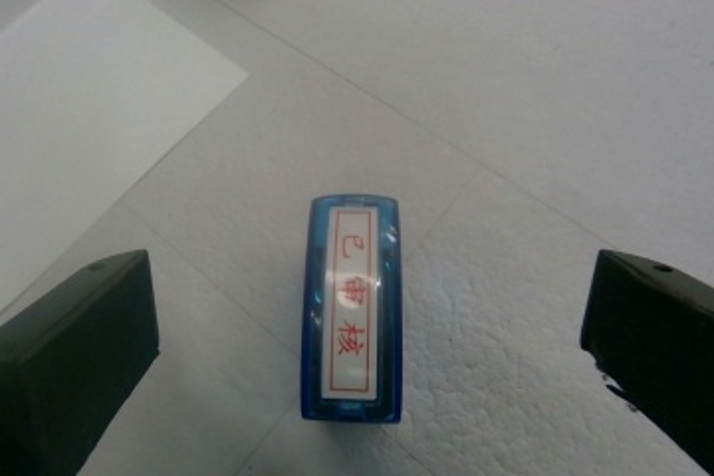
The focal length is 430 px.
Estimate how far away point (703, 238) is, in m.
0.138
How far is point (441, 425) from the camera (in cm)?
12.7
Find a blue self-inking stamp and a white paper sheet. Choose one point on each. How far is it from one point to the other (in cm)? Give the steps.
Blue self-inking stamp: at (352, 357), depth: about 8.0 cm
White paper sheet: at (64, 108), depth: about 17.5 cm
Difference across the image: about 13.5 cm
Depth difference = 17.5 - 8.0 = 9.5 cm
Straight-line distance = sqrt(difference across the image^2 + depth difference^2) = sqrt(13.5^2 + 9.5^2) = 16.5 cm
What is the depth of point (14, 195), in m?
0.164
